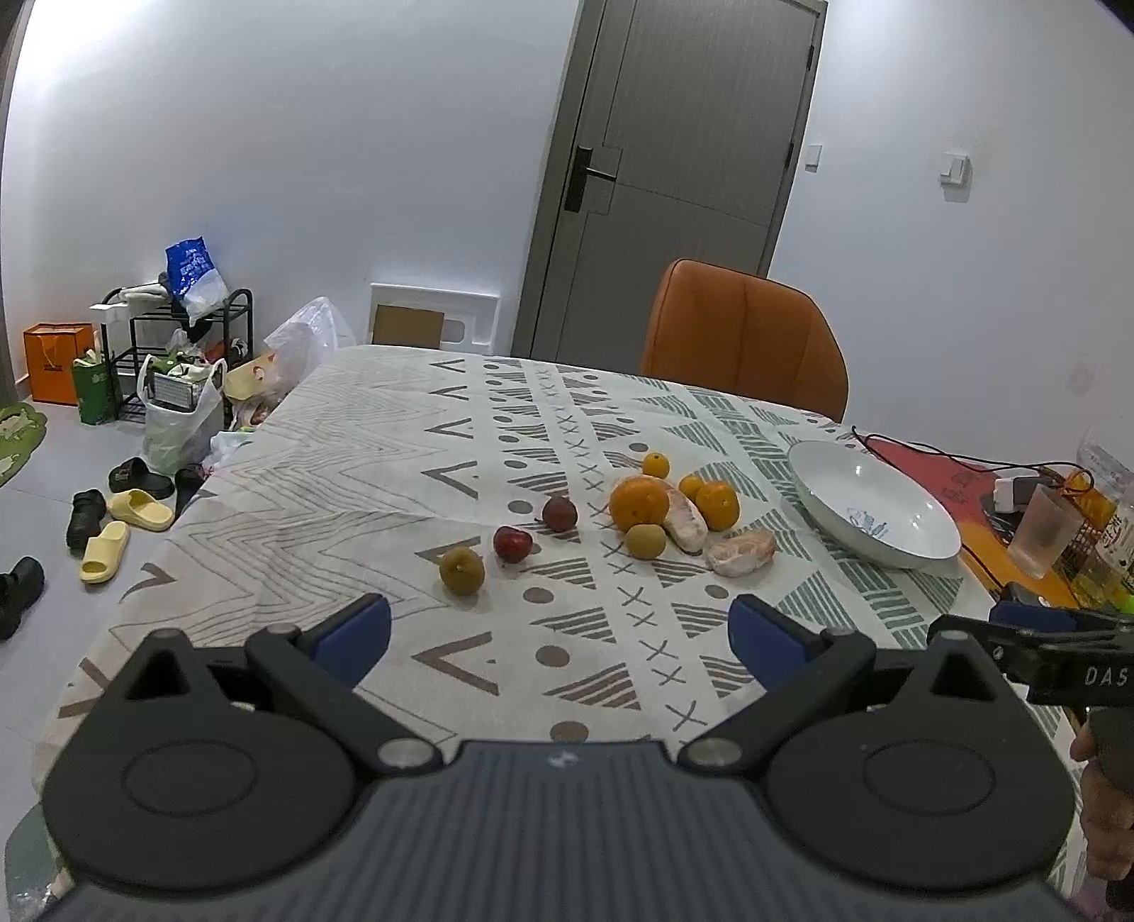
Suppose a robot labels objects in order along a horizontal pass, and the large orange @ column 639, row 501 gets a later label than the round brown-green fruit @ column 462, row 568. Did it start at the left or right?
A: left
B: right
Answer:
A
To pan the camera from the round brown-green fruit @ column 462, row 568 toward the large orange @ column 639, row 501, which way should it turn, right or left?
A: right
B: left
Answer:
A
